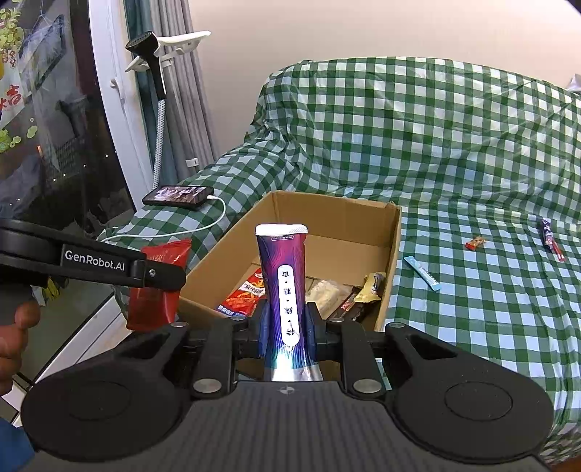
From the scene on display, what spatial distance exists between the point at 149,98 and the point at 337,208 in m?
0.863

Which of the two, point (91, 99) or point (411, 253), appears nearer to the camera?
point (411, 253)

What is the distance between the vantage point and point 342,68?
689 millimetres

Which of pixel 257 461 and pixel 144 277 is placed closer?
pixel 257 461

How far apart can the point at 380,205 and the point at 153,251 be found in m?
0.425

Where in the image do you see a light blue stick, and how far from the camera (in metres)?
[423,272], 0.503 metres

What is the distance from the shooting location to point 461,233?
23.13 inches

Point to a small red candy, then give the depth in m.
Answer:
(476,242), 0.540 m

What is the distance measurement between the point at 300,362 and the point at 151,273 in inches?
4.12

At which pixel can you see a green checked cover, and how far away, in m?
(435,145), 0.655 m

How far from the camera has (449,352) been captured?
6.7cm

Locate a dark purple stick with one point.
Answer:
(549, 236)

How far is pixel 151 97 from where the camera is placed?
0.840m

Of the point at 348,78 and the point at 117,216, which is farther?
the point at 117,216

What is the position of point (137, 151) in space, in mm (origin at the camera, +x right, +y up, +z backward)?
(-691, 420, -1058)

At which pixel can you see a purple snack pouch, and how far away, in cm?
(283, 279), 11.6 cm

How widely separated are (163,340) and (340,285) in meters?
0.403

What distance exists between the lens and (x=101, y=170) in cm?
116.6

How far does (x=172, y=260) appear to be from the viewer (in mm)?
195

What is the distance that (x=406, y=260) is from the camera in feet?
1.796

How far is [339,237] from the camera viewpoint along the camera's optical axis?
590mm

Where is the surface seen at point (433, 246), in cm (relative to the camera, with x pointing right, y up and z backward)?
(33.9, -0.8, -56.8)
